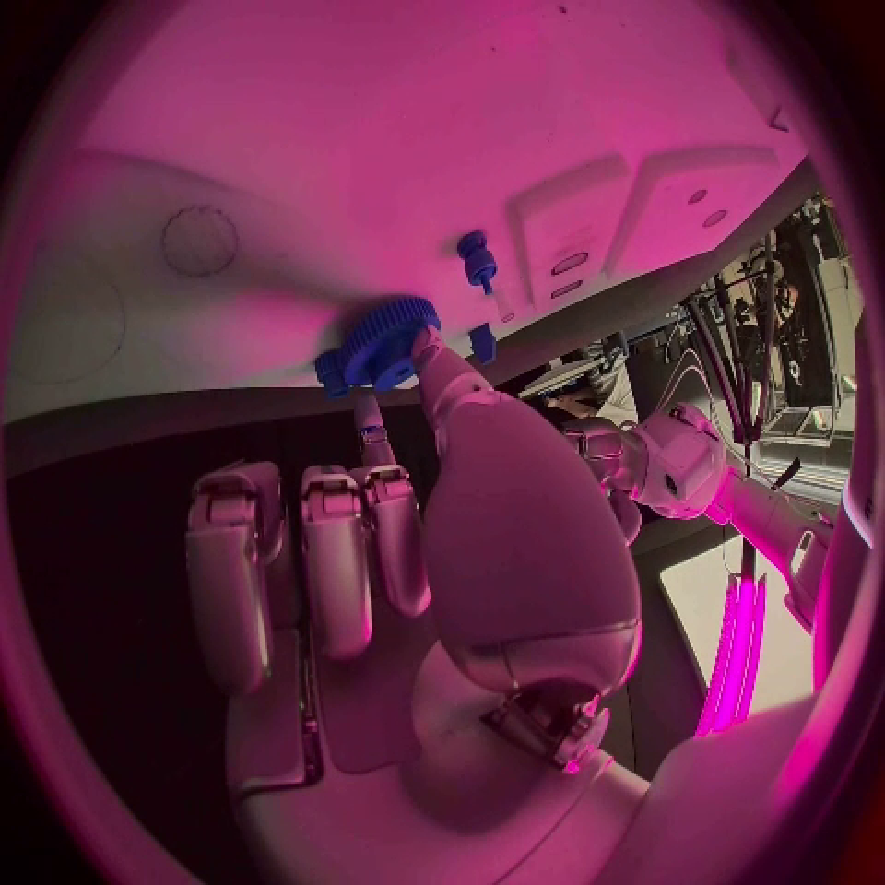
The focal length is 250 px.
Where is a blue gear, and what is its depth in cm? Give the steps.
Location: (377, 351)
Edges: (364, 384), (412, 297)
Size in the image = sqrt((412 - 364)**2 + (384 - 297)**2) = 99 px
True size ~ 5.1 cm
Depth = focal length * true size / size in the image = 250 * 5.1 / 99 = 12.9 cm
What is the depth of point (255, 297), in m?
0.073
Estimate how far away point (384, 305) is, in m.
0.120
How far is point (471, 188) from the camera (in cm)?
6.8
